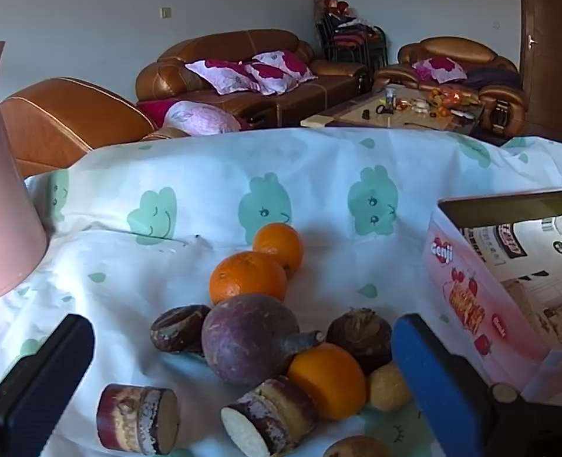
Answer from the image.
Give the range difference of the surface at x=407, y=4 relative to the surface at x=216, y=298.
327 cm
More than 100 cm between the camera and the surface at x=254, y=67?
yes
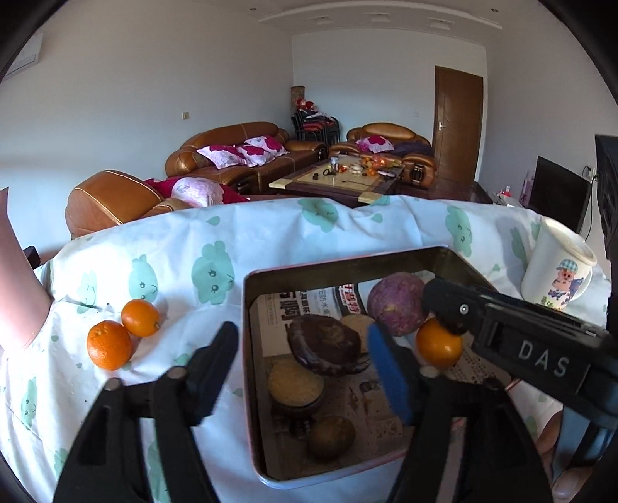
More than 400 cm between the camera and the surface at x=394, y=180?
no
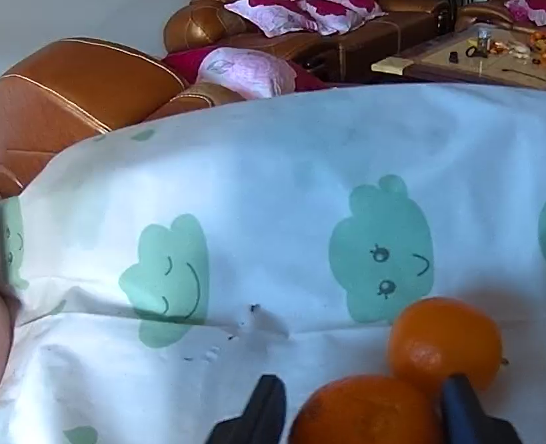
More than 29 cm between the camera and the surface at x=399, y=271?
no
